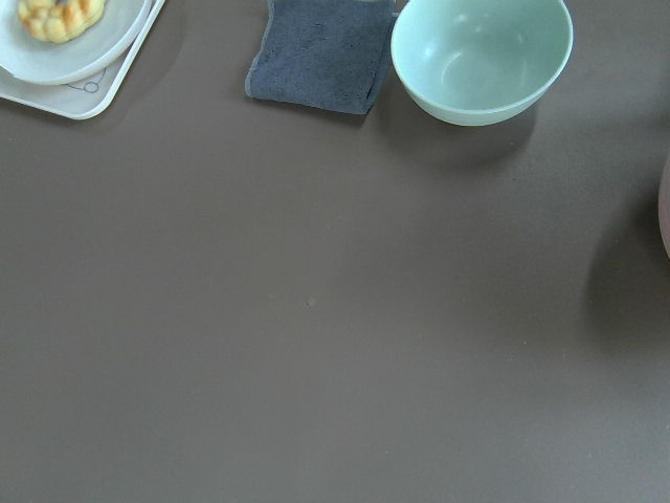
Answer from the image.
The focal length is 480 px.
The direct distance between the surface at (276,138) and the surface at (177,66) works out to 145 mm.
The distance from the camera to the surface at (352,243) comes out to 403 mm.
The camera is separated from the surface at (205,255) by 428 mm.
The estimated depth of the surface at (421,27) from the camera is 400 mm.
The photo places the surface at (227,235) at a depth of 429 mm.
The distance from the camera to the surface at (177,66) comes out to 495 mm.
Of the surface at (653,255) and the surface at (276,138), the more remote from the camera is the surface at (276,138).
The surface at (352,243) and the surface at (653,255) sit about 225 mm from each other.
